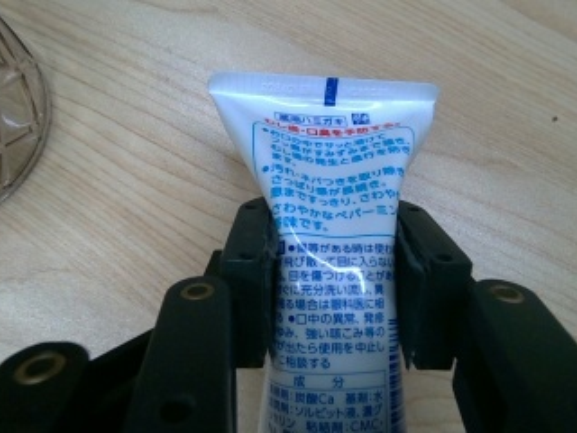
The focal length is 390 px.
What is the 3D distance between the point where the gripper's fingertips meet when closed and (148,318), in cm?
5.7

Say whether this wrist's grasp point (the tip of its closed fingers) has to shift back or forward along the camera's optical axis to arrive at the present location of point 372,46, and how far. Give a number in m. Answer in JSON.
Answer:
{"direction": "forward", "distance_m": 0.021}

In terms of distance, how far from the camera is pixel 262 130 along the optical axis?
0.296 ft

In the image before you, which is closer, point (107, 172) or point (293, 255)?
point (293, 255)

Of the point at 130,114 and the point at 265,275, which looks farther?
the point at 130,114

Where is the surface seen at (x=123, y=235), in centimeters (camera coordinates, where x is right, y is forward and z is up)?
(-5.0, 12.0, -0.6)

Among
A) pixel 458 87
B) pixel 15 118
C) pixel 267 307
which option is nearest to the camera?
pixel 267 307

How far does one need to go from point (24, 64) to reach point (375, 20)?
0.111 m

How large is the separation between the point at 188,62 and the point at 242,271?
8.7cm

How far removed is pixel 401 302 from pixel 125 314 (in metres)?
0.080

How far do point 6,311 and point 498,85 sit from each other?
171 mm

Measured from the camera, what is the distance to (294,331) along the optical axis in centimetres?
8.3

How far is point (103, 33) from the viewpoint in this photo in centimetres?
13.1

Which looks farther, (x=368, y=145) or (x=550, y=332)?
(x=368, y=145)

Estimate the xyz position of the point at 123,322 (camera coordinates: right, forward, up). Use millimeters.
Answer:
(-48, 115, -31)

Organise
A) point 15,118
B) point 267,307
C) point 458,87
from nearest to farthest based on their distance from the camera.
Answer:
point 267,307
point 15,118
point 458,87

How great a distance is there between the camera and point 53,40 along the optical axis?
130 mm

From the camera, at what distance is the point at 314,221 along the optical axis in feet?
0.282

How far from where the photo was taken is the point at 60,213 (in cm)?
12.0

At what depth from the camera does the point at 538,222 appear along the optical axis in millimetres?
124

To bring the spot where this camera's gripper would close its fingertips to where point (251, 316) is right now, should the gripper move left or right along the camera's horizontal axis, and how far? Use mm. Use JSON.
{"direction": "left", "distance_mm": 18}

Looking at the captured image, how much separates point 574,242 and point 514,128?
0.136 ft

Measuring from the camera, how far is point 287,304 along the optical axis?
0.084 meters

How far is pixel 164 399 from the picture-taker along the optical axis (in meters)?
0.049

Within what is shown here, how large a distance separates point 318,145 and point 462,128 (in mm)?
66

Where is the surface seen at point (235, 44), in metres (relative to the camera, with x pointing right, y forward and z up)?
(-0.018, 0.132, 0.058)

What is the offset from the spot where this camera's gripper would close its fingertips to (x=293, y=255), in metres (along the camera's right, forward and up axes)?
(-0.010, -0.027, -0.002)
